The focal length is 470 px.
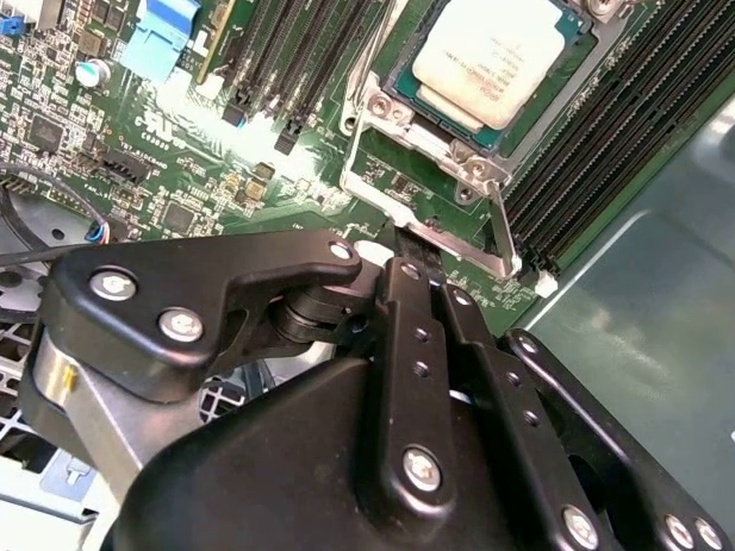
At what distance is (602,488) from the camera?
9.4cm

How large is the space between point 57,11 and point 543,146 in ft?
0.603

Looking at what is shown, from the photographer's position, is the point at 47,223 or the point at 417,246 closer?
the point at 417,246

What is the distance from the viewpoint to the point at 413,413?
0.072 meters

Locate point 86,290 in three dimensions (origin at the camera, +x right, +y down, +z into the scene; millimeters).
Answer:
(-40, 2, 67)

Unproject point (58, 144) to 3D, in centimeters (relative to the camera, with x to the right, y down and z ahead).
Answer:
(-12.4, -5.3, 18.8)

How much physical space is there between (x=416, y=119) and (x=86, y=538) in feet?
0.698

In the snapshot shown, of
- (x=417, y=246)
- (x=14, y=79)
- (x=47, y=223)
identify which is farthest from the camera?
(x=47, y=223)

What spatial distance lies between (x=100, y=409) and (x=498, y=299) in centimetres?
19.1

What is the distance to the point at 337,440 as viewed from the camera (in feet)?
0.227

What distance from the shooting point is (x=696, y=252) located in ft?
0.540

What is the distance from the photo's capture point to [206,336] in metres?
0.071

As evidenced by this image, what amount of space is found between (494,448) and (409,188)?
13.5 centimetres

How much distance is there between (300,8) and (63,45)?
88 mm

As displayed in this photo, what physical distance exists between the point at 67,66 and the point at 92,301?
15.3 centimetres

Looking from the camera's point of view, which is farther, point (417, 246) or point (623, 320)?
point (623, 320)

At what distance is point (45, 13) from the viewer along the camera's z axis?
15.9 cm

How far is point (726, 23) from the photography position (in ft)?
0.541

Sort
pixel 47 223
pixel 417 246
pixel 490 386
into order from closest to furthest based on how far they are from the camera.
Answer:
pixel 490 386, pixel 417 246, pixel 47 223

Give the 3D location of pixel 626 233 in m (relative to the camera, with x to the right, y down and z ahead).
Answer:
(0.109, -0.018, 0.199)

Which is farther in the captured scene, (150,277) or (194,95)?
(194,95)

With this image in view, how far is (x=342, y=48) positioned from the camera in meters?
0.169

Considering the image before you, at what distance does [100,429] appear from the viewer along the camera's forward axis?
0.067 m
